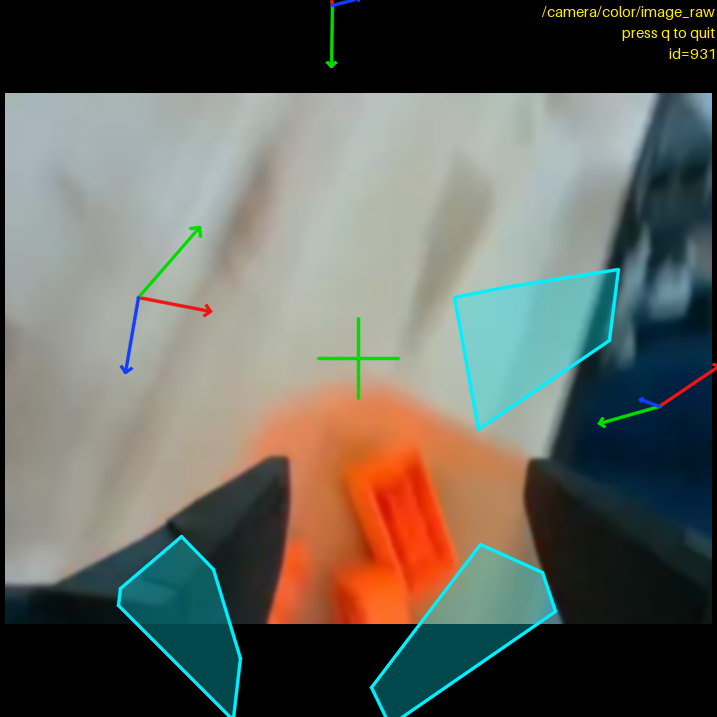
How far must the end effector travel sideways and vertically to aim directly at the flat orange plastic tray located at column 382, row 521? Needs 0.5 cm to the left and 7.7 cm down to point at the flat orange plastic tray located at column 382, row 521.
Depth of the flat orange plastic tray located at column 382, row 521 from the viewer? Roughly 23.3 cm.
